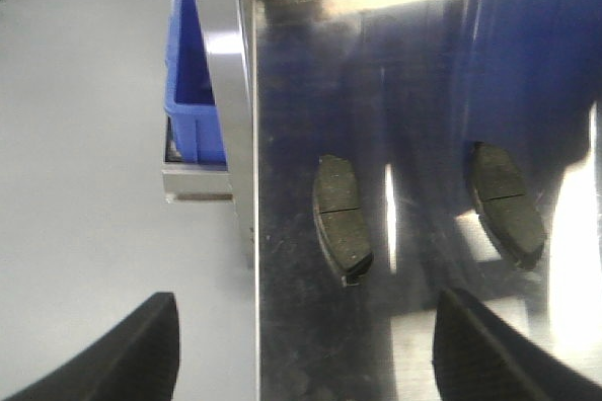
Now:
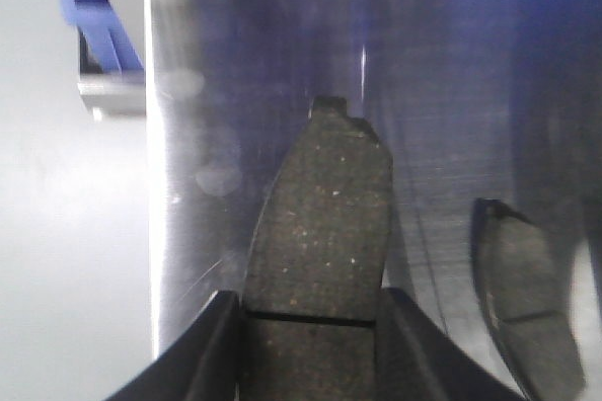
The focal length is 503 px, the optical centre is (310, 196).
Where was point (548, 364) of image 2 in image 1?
[518, 222]
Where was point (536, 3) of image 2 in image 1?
[490, 40]
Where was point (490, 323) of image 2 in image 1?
[477, 205]
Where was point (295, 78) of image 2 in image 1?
[338, 77]
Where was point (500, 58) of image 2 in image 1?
[469, 67]
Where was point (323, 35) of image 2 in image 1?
[355, 56]
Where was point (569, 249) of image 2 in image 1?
[527, 167]
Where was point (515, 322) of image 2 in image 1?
[493, 200]
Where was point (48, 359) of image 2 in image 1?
out of view
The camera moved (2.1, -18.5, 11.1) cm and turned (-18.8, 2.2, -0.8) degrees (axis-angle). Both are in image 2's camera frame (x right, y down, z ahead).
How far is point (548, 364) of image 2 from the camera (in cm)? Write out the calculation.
Same point in image 1: (518, 222)
Lens distortion: small
With the camera's turn undone = (518, 222) rotated by (18.8, -2.2, 0.8) degrees = (504, 57)
Disparity in y = 57 - 364 = -307 px
Pixels from centre = 57 - 196 = -139 px
Depth = (focal length * move down - pixels from centre * move ahead) / disparity = (503 * (-18.5) - (-139) * 11.1) / (-307) = (-9305.5 - (-1542.9)) / (-307) = -7762.6 / (-307) = 25.3 cm
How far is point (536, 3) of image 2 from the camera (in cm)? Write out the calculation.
Same point in image 1: (490, 40)
Lens distortion: small
With the camera's turn undone = (490, 40) rotated by (18.8, -2.2, 0.8) degrees = (502, -163)
Disparity in y = -163 - 3 = -166 px
Pixels from centre = -163 - 196 = -359 px
Depth = (focal length * move down - pixels from centre * move ahead) / disparity = (503 * (-18.5) - (-359) * 11.1) / (-166) = (-9305.5 - (-3984.9)) / (-166) = -5320.6 / (-166) = 32.1 cm
